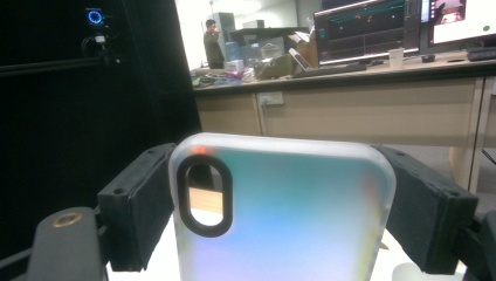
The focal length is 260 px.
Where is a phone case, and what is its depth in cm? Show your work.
Pixel: (309, 189)
Endpoints: (176, 207), (390, 207)
Size in the image = 390 - 176 = 214 px
Real size ≈ 7.1 cm
Depth = focal length · real size / size in the image = 260 · 7.1 / 214 = 8.6 cm
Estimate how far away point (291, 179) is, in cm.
8.0
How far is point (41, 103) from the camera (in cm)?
110.7
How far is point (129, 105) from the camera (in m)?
1.43
